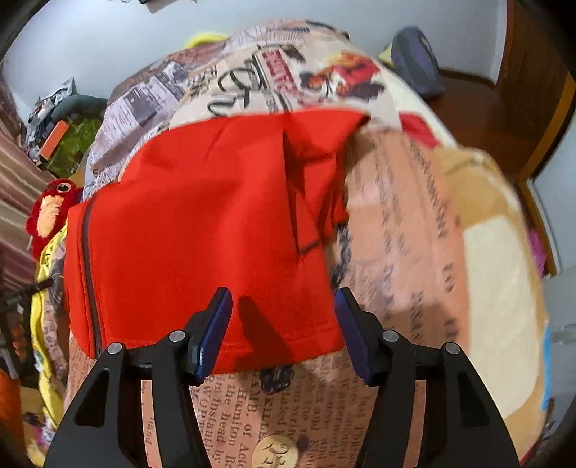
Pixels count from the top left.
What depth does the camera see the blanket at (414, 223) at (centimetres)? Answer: Roughly 16 cm.
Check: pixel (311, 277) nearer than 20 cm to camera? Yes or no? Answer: Yes.
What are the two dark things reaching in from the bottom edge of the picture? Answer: They look like the black fingers of a gripper.
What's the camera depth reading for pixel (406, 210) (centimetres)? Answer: Roughly 17 cm.
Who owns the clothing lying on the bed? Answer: Can't tell from the photo.
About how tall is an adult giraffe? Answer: An adult giraffe is usually about 4.5 to 5.5 metres tall.
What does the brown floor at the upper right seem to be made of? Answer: Wood.
